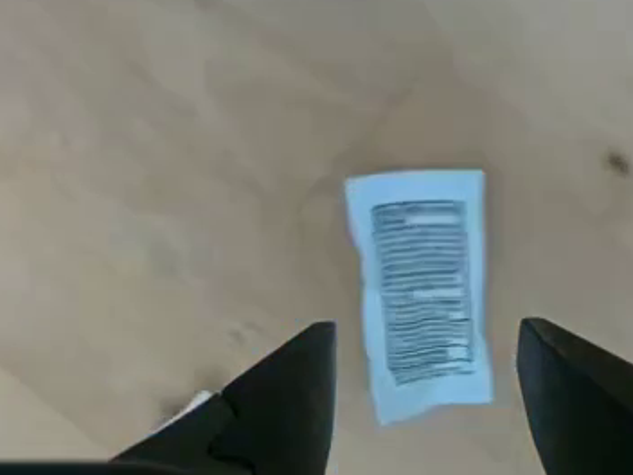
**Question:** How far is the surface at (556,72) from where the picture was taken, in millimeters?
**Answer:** 121 mm

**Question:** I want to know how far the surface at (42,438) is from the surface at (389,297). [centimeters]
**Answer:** 11.6 cm

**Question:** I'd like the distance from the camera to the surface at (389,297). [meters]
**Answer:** 0.143 m

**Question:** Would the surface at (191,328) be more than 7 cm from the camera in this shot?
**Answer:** yes

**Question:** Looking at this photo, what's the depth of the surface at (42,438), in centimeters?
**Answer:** 18.1 cm

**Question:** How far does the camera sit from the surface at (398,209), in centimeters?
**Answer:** 13.6 cm

